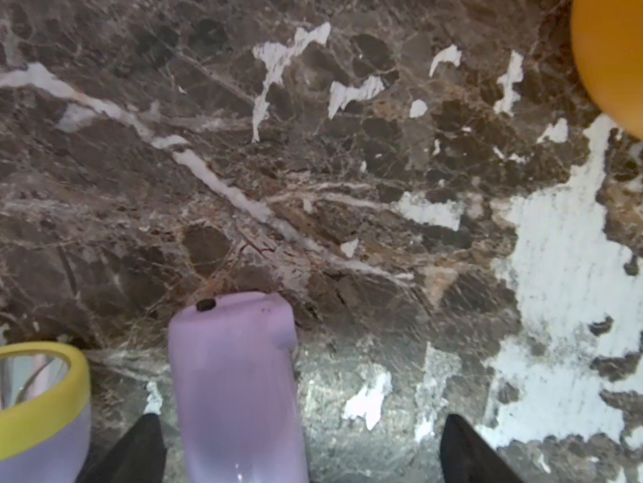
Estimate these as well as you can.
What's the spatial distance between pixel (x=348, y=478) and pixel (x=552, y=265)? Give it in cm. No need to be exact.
11 cm

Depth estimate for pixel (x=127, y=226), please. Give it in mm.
130 mm

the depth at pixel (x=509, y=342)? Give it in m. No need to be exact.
0.15 m

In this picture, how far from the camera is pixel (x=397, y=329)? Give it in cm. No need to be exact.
14 cm

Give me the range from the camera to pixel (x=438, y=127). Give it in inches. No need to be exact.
5 in

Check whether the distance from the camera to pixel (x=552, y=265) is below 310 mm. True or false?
true

